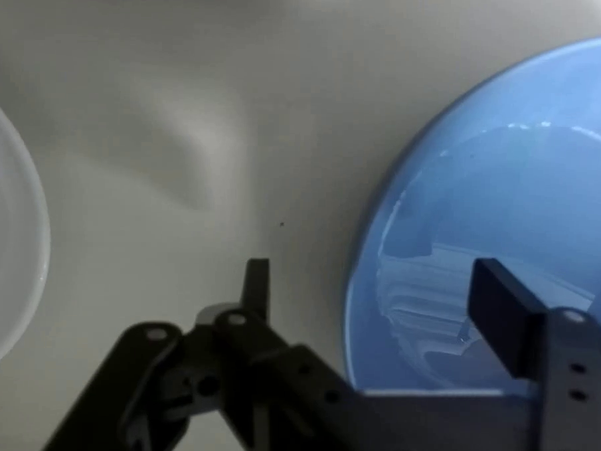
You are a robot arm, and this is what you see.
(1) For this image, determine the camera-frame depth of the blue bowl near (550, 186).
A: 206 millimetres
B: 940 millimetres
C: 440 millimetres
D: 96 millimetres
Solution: A
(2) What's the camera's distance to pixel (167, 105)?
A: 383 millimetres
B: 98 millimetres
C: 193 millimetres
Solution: C
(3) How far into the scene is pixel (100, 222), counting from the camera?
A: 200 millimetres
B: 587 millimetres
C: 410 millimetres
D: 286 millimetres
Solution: A
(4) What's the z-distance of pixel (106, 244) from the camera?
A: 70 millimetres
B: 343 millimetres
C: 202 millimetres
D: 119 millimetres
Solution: C
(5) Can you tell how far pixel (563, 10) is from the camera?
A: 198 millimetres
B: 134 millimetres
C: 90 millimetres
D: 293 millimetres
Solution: A
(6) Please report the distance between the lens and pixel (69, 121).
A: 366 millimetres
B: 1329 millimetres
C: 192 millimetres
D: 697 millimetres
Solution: C
